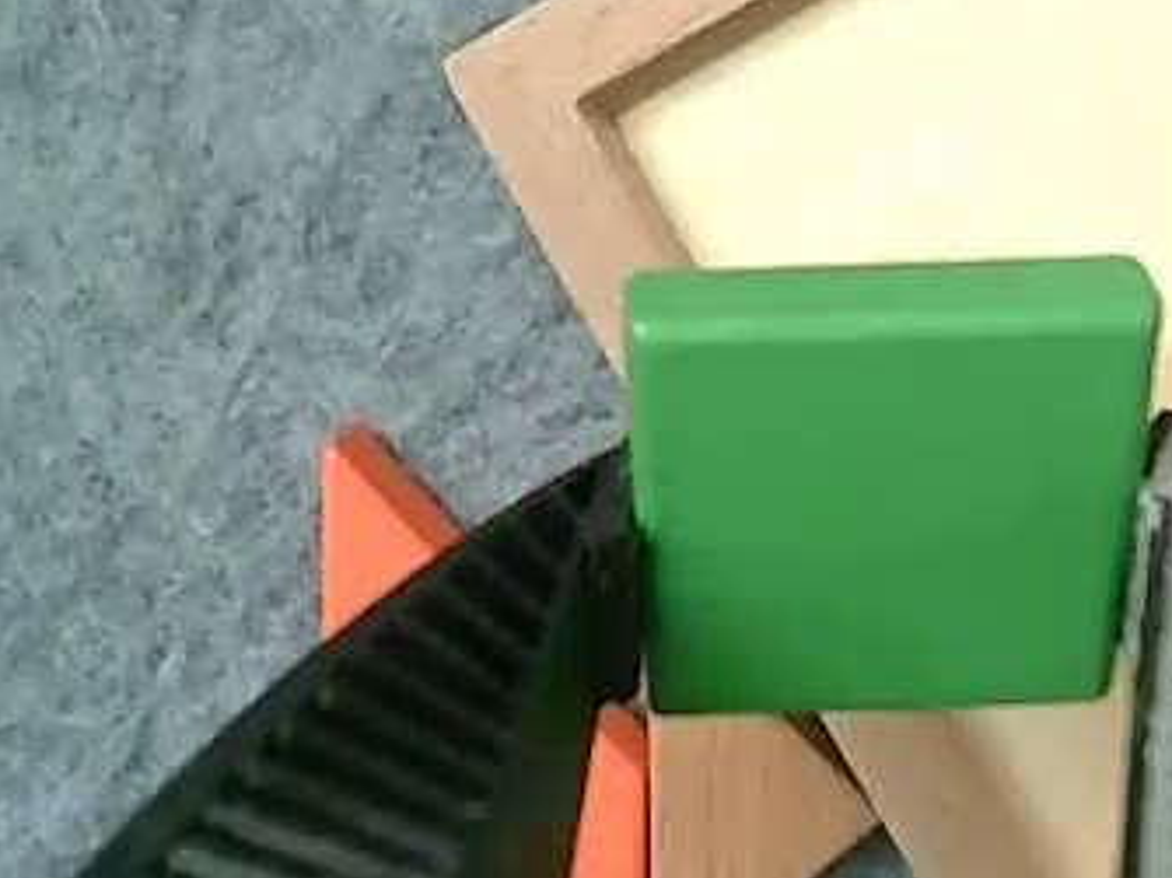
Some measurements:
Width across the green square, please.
Approximately 3.8 cm.

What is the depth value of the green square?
Approximately 11.7 cm.

